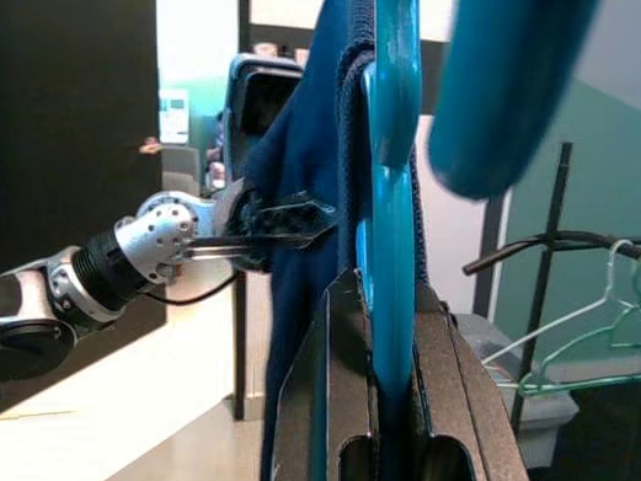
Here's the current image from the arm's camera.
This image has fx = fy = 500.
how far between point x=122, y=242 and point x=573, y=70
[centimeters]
About 35.3 cm.

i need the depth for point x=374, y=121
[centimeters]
It's about 7.3 cm away.

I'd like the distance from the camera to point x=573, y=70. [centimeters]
6.0 cm, roughly.

